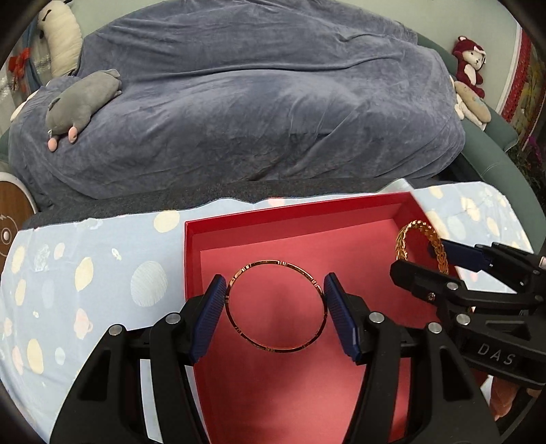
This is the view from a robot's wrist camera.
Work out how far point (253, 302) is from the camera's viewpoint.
Around 17.6cm
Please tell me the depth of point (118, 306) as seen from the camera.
Around 15.7cm
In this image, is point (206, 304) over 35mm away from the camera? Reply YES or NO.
YES
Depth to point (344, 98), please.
Around 61.7cm
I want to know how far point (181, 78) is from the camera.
Around 71.8cm
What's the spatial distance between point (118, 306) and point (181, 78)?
Around 95.8cm
